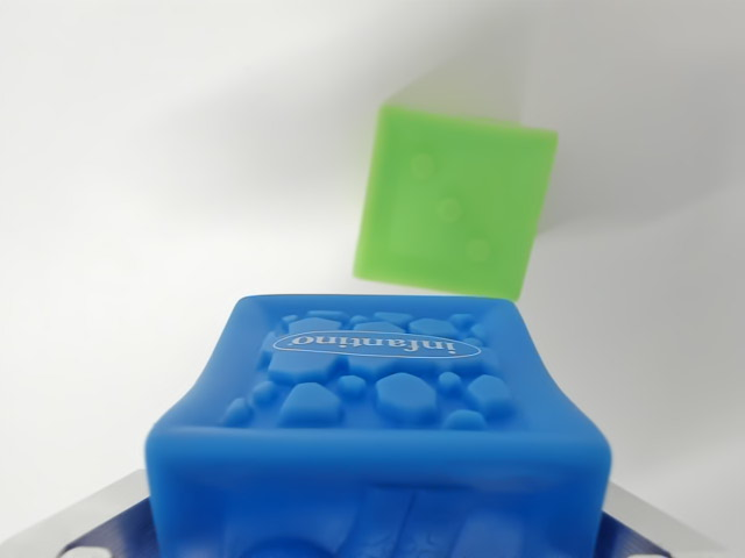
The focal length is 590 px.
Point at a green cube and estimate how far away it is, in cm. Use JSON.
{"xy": [456, 209], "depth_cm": 18.0}
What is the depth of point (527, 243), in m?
0.186
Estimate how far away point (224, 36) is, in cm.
21.8
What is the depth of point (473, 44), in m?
0.218
